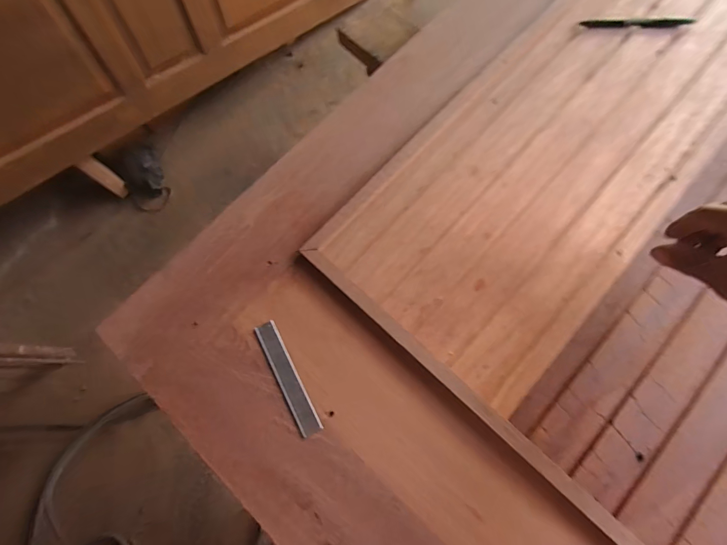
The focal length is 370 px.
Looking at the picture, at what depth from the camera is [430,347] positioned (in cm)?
38.7

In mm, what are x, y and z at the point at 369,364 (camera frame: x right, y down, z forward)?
(7, 95, 384)

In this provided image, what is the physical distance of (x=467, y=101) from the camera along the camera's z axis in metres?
0.47

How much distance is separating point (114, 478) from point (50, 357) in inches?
16.02

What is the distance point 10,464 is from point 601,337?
1.67 m

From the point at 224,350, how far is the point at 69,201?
148.9cm

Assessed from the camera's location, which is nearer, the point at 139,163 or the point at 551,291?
the point at 551,291

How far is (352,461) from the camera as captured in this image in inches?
14.21

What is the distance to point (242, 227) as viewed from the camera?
1.408 ft

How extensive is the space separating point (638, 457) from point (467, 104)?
0.42 metres

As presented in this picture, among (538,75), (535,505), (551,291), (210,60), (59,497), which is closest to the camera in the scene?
(535,505)

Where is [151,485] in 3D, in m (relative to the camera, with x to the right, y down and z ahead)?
(-0.652, 0.655, 1.151)

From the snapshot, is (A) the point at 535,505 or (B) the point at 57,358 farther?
(B) the point at 57,358

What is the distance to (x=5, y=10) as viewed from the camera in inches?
34.23

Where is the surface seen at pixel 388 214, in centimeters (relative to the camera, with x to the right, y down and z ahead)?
(2.9, -6.7, 43.1)

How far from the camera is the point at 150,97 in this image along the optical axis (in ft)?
3.99

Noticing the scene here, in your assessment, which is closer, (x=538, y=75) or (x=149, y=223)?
(x=538, y=75)

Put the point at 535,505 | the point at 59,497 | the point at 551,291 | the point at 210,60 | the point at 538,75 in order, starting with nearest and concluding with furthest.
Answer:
the point at 535,505, the point at 551,291, the point at 538,75, the point at 59,497, the point at 210,60

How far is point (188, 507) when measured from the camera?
115.5 centimetres

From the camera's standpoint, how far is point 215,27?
1214mm

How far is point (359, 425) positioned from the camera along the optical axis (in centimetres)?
36.9

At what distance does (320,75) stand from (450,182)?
1.37 meters

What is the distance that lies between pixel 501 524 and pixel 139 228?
1442 millimetres
